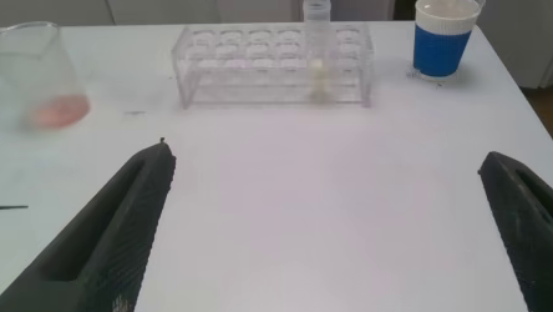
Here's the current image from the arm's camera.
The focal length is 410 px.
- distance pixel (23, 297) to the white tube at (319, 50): 448mm
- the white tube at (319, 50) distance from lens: 483mm
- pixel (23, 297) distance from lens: 71mm
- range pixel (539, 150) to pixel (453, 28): 173mm
